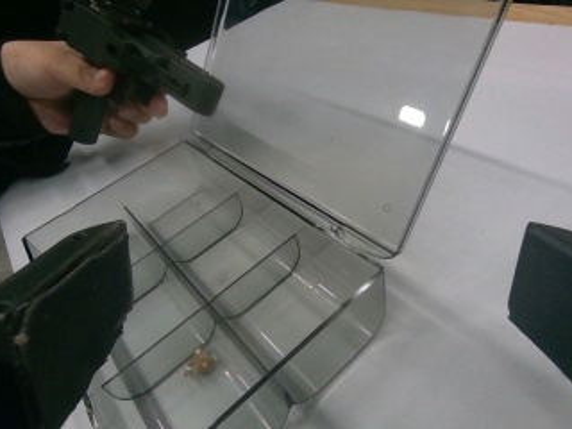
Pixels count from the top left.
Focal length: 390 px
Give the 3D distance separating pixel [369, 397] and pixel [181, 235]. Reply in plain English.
Straight-line distance, pixel [369, 397] to pixel [181, 235]: 0.142 m.
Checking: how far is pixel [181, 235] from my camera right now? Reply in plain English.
The camera sees pixel [181, 235] at a depth of 0.243 m.
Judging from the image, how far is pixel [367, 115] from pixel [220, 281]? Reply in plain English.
Between pixel [367, 115] and pixel [220, 281], the distance is 0.126 m.
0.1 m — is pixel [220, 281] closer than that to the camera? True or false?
False.
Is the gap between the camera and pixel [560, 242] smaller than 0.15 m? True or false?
True.
